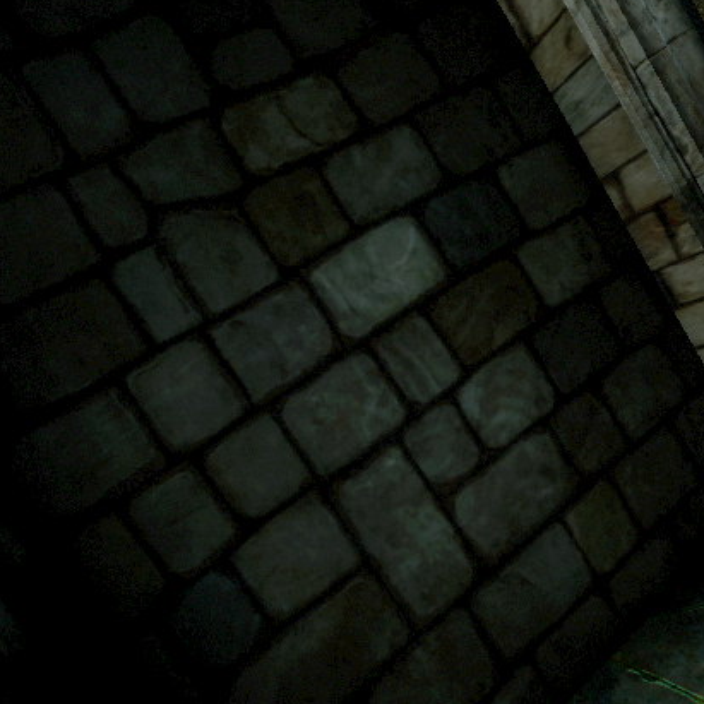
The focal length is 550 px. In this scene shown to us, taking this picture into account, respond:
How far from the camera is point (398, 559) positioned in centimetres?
209

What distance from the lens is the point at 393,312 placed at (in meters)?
2.27

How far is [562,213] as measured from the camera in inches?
103

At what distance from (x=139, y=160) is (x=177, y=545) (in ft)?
4.58

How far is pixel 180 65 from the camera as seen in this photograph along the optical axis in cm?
219

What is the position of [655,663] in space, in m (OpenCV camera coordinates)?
(1.23, 1.27, 2.12)

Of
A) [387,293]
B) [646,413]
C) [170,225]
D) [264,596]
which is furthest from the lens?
[646,413]

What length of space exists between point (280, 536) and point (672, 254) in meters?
2.18

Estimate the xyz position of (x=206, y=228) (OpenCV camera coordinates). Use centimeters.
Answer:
(-55, -45, 210)

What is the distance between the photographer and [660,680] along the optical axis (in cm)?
203

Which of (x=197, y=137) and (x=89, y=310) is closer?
(x=89, y=310)

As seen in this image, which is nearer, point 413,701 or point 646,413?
point 413,701

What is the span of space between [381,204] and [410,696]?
1964 mm

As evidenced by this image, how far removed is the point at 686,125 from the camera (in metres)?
2.25

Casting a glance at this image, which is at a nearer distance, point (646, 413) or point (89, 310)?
point (89, 310)

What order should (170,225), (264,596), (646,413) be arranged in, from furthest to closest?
(646,413), (170,225), (264,596)

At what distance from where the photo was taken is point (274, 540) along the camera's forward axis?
6.43 feet

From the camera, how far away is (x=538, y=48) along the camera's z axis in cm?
265

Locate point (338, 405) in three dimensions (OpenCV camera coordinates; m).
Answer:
(-0.06, 0.21, 2.12)

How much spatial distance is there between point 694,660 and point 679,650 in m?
0.08

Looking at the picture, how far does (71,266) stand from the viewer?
1.94 metres

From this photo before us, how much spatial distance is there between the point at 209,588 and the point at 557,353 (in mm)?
1748

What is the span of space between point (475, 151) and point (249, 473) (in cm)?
171
